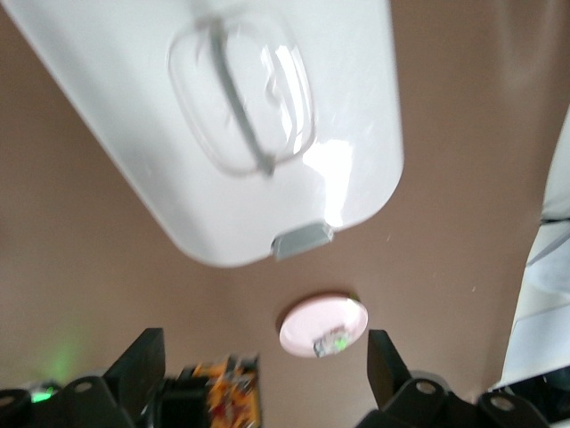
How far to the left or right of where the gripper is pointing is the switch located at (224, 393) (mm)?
24 millimetres left
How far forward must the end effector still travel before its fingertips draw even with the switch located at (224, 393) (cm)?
2.1 centimetres
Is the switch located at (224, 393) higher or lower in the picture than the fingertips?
lower
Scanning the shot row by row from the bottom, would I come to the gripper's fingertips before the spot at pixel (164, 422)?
no
